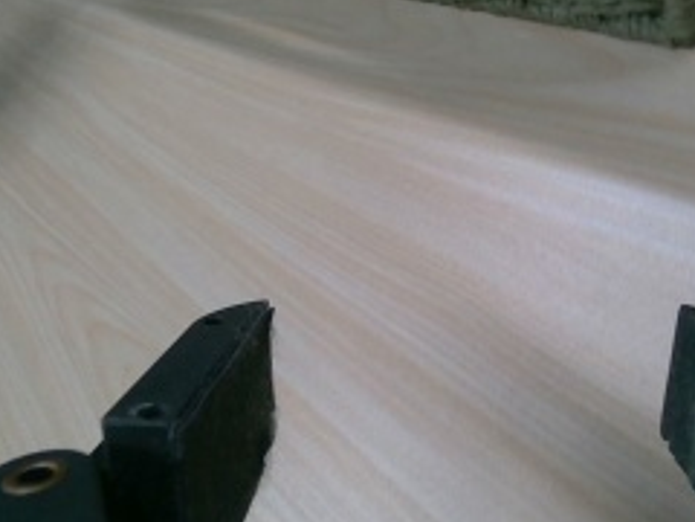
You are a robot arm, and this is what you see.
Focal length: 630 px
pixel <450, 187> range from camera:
20 centimeters.
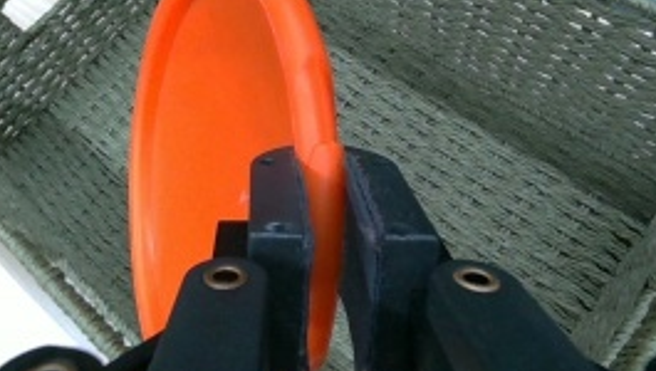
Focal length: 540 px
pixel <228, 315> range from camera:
6 centimeters.
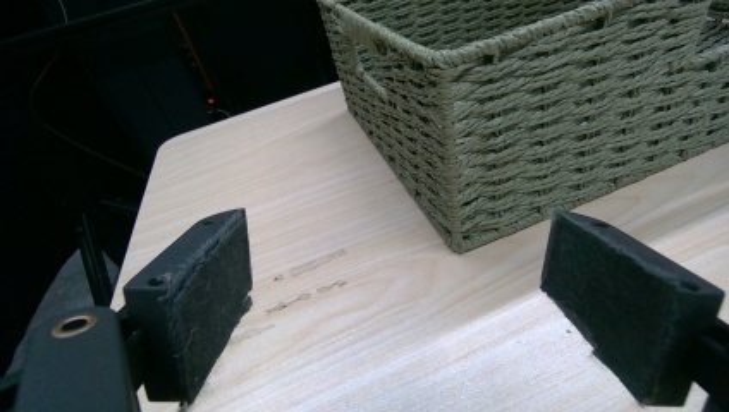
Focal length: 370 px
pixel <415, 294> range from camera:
22 centimeters.
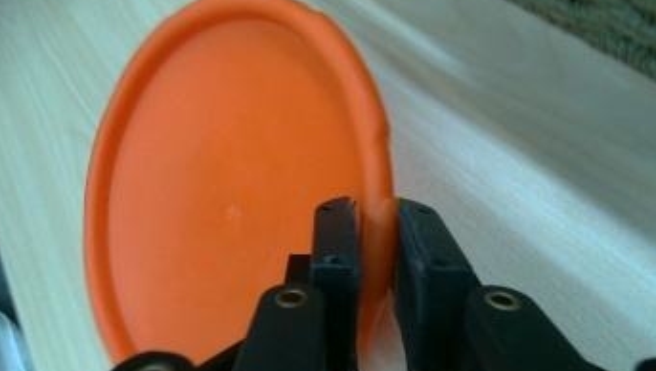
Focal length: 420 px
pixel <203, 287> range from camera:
16 centimeters.
